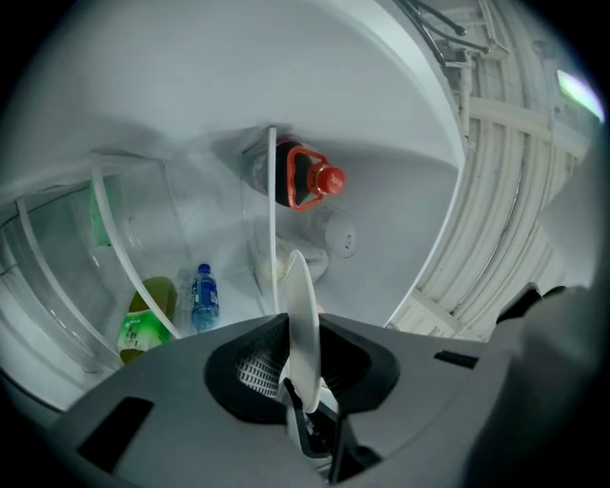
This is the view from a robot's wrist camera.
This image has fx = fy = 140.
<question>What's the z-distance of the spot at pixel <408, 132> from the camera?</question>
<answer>10.1 centimetres.</answer>
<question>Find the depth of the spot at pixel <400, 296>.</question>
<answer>26.3 centimetres.</answer>
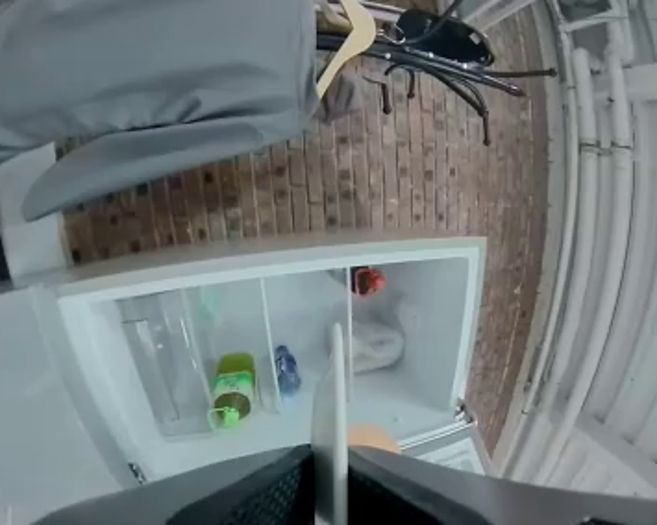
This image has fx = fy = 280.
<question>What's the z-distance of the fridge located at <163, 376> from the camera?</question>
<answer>53.9 centimetres.</answer>
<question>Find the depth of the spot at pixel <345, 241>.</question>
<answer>54.5 centimetres.</answer>
